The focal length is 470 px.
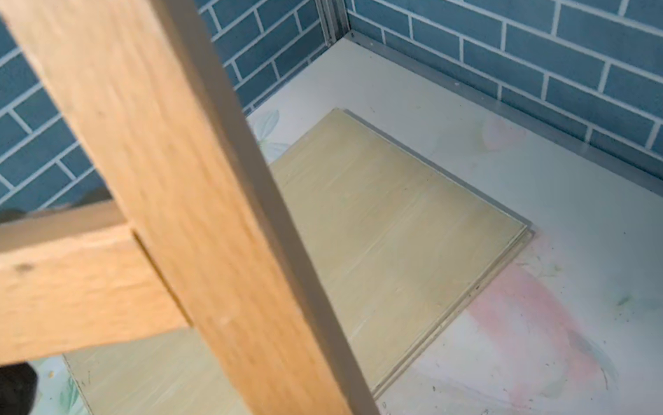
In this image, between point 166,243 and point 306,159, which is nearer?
point 166,243

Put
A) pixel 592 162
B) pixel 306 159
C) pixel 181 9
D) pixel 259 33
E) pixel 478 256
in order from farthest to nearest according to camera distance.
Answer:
pixel 259 33, pixel 306 159, pixel 592 162, pixel 478 256, pixel 181 9

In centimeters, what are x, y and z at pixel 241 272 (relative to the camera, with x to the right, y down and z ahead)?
(-1.4, 0.9, 7.1)

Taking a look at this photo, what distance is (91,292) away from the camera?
0.07 meters

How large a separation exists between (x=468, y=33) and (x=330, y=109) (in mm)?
203

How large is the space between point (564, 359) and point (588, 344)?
0.03 meters

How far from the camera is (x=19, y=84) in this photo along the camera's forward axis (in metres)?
0.56

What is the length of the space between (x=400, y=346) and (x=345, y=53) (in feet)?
1.57

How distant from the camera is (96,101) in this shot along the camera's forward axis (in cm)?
6.3

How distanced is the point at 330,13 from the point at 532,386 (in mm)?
579

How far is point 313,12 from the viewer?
0.75 metres

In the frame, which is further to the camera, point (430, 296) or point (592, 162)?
point (592, 162)

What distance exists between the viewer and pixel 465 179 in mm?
577

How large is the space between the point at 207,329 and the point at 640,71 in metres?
0.56

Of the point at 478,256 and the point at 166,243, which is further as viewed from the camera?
the point at 478,256

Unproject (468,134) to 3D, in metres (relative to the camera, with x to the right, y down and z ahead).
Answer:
(0.173, -0.083, 0.619)

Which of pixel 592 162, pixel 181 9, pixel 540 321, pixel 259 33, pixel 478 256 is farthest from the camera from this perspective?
pixel 259 33

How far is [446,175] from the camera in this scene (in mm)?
577

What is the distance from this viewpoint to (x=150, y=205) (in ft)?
0.22

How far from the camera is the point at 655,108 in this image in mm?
507

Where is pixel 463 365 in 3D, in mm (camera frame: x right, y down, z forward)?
(125, 142, 445)

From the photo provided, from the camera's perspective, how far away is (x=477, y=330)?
1.516 ft

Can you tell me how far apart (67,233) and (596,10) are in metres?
0.55
